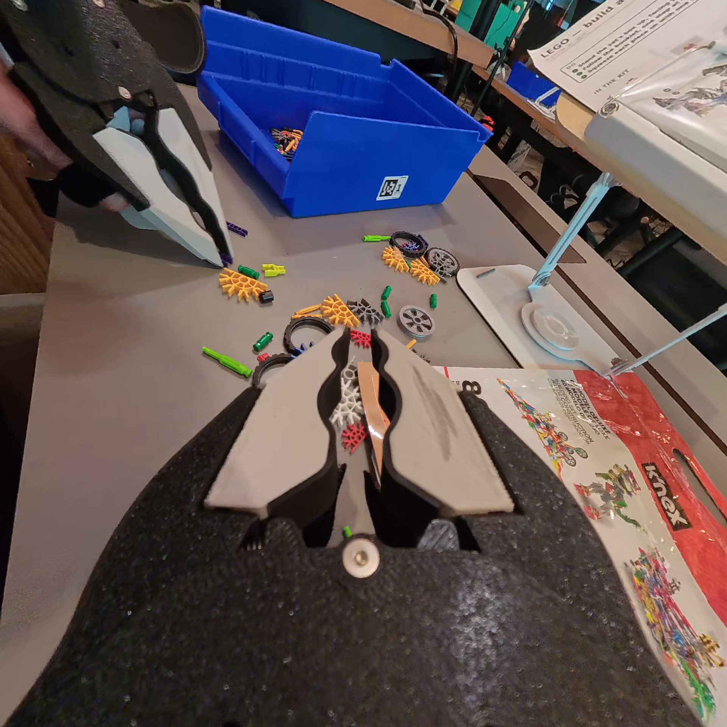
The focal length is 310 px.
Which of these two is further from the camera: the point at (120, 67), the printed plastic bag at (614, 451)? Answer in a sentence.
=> The printed plastic bag at (614, 451), it's more distant.
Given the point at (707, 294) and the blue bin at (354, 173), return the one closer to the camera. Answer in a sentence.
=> I'd say the blue bin at (354, 173).
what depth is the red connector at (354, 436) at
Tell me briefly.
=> About 20.9 centimetres from the camera.
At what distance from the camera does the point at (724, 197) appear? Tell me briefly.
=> Close to 19.5 centimetres.
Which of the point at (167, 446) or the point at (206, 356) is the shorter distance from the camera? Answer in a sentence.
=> The point at (167, 446) sits closer.
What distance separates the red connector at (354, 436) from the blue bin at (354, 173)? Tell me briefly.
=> 27.8 centimetres or so.
